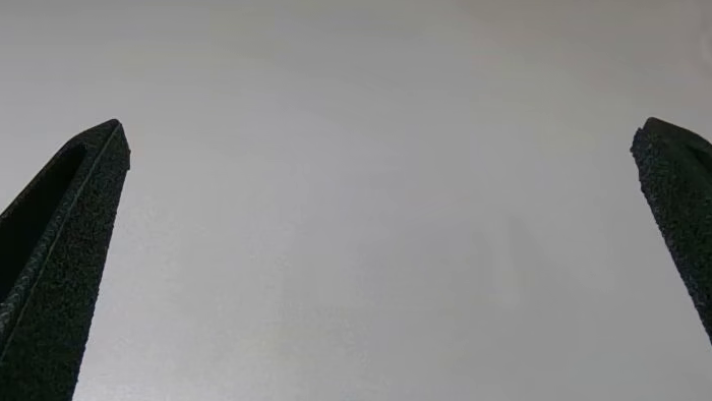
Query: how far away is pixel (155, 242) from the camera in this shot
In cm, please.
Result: 30.1 cm
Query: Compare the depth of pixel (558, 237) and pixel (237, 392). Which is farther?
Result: pixel (558, 237)
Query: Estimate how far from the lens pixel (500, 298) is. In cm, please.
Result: 27.9 cm
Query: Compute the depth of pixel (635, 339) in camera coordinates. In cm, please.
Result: 26.5 cm
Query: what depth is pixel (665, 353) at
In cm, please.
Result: 26.1 cm
